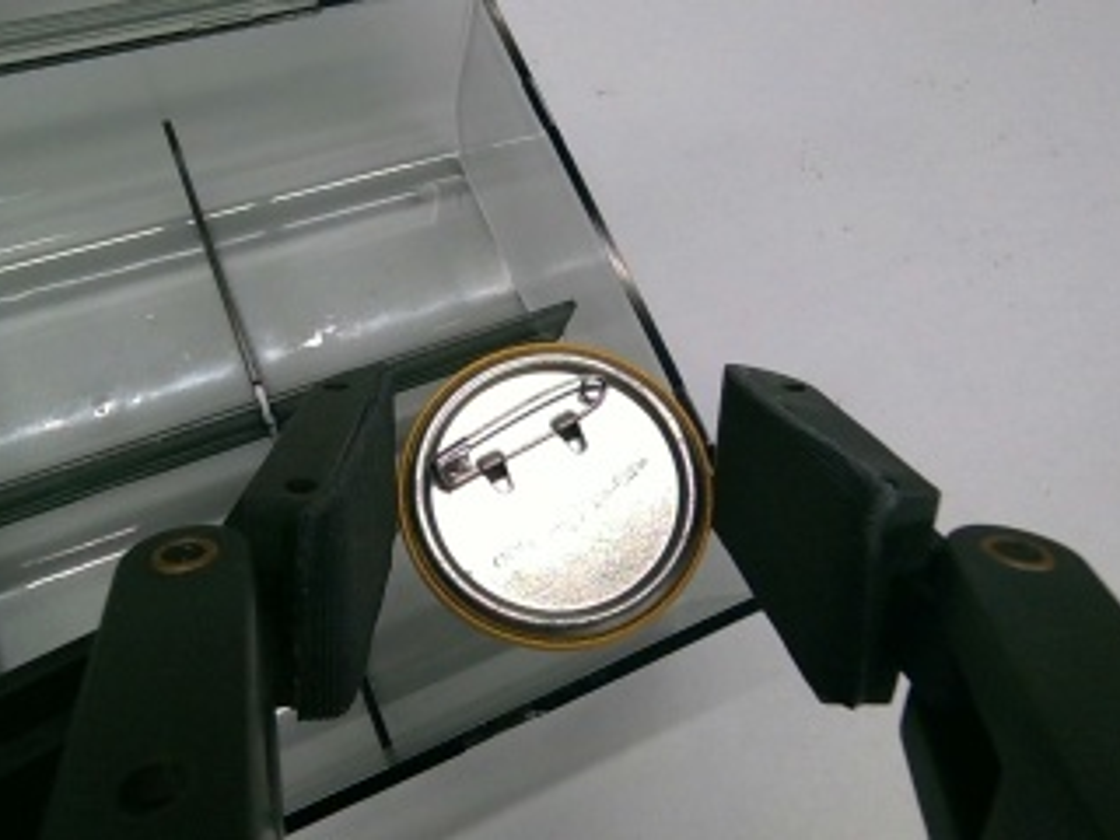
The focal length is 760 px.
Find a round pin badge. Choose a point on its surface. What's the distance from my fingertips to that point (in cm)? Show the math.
Where the fingertips would meet: pixel (576, 463), depth ≈ 11.2 cm
Round pin badge: pixel (554, 498), depth ≈ 9.7 cm
Ahead = object depth - fingertip depth = 9.7 - 11.2 = -1.5 cm
Right of the fingertips ≈ -0.4 cm
Down from the fingertips ≈ 0.4 cm
Total distance = sqrt(ahead^2 + right^2 + down^2) = sqrt((-1.5)^2 + (-0.4)^2 + 0.4^2) = 1.6 cm
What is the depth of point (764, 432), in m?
0.09
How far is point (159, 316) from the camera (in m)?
0.15
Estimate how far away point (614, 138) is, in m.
0.19
